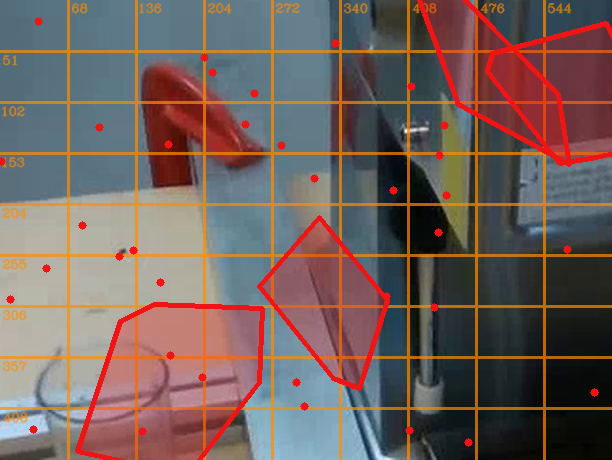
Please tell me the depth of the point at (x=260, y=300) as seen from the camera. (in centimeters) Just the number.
63.1
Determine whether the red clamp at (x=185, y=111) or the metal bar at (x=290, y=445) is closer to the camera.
metal bar
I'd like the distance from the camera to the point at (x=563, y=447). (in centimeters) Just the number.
50.8
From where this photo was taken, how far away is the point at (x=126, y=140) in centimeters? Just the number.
110.4
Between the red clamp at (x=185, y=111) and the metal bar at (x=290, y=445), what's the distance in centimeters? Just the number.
34.1
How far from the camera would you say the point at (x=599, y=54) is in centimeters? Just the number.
31.2
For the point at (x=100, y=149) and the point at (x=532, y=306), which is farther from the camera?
point at (x=100, y=149)
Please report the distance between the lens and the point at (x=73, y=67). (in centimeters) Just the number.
106.5
